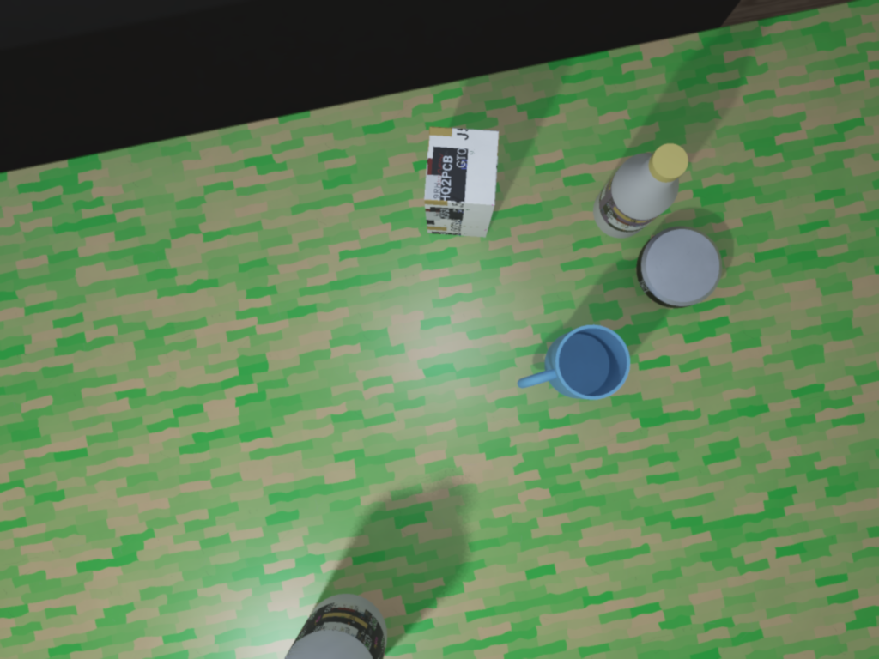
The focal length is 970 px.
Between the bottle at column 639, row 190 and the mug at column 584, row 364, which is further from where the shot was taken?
mug
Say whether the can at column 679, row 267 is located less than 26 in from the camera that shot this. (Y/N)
N
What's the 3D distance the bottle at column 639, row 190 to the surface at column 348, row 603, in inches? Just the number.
19.7
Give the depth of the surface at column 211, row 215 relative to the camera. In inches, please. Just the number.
41.6
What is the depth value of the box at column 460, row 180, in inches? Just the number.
34.2
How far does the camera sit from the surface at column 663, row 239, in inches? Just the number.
40.0
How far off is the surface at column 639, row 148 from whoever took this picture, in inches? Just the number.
41.7
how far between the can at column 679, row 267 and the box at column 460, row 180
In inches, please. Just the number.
11.1
